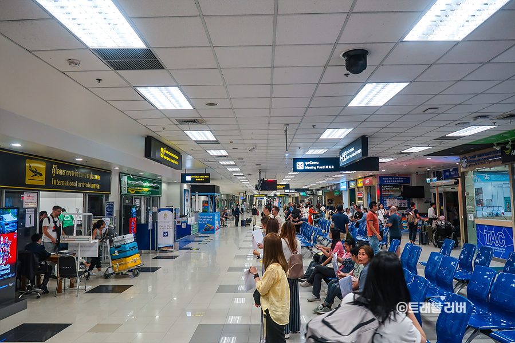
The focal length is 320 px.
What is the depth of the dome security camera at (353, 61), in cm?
350.0
